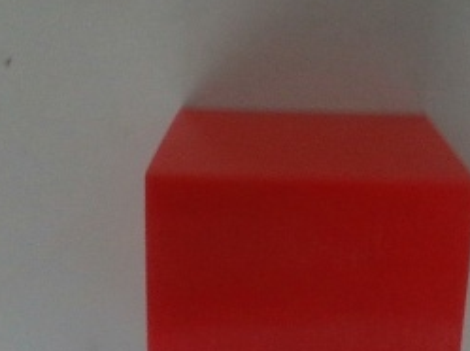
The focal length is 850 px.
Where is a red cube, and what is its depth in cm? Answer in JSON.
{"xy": [312, 202], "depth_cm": 12.8}
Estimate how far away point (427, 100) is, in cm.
17.0
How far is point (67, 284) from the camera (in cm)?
18.3
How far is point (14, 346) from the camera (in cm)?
18.7
